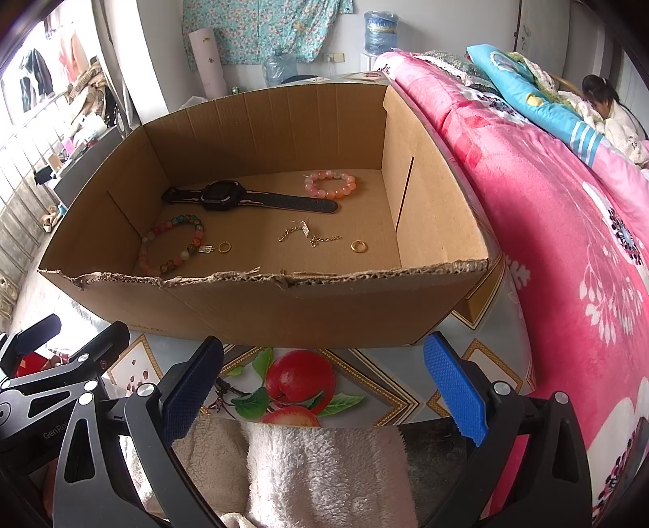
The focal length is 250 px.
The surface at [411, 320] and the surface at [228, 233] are 0.198 m apart.
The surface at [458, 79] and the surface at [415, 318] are 0.710 m apart.
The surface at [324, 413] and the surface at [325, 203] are 0.196 m apart.
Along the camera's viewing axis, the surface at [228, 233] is 0.244 m out.
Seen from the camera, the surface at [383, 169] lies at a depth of 0.273 m.
